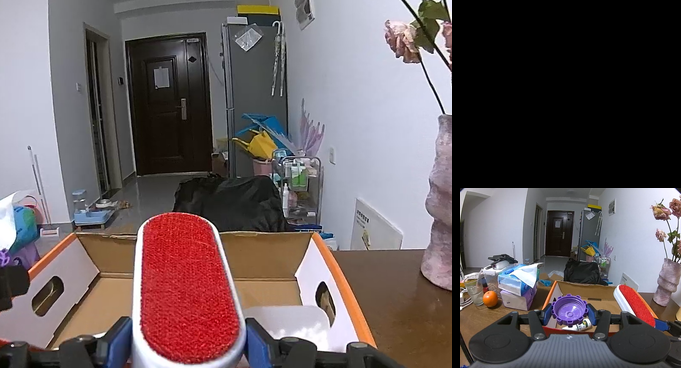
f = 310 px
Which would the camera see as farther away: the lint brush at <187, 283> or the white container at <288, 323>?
Looks like the white container.
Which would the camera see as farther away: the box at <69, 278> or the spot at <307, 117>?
Looks like the spot at <307, 117>.
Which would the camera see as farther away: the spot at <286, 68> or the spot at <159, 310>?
Looks like the spot at <286, 68>.
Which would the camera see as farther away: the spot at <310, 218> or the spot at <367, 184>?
Looks like the spot at <310, 218>.
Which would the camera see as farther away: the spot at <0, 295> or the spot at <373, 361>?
Looks like the spot at <0, 295>.
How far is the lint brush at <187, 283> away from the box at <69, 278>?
281 mm or so.
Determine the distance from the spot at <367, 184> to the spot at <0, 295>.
About 1383 mm.
